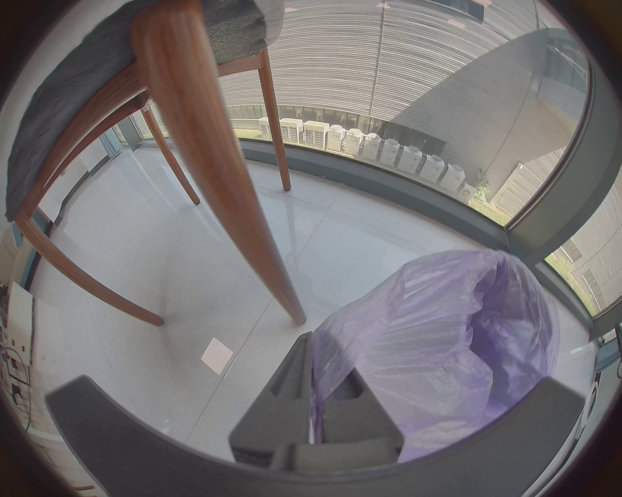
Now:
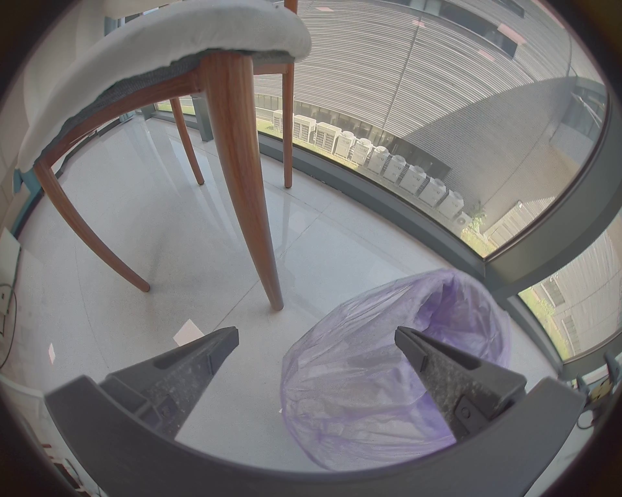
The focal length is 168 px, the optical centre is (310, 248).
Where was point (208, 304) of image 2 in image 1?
[226, 327]
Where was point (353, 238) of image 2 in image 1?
[366, 230]
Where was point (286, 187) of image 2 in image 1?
[285, 190]
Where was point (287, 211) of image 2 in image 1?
[292, 214]
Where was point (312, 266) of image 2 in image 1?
[329, 268]
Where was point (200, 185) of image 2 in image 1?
[197, 205]
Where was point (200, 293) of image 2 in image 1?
[216, 318]
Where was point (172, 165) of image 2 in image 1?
[166, 191]
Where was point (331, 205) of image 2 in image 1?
[336, 200]
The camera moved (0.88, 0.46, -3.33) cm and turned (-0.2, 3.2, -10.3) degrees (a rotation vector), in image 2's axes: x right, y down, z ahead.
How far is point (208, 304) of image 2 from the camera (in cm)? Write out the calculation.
In image 1: (226, 327)
Lens distortion: too large to triangulate
Depth ~ 34.6 cm
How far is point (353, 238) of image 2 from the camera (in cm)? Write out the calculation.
In image 1: (366, 230)
Lens distortion: small
Without the rotation = (366, 230) rotated by (0.2, -3.2, 10.3) degrees = (358, 239)
Shift in x = 358 - 353 = 5 px, too small to triangulate
Depth ~ 50.0 cm
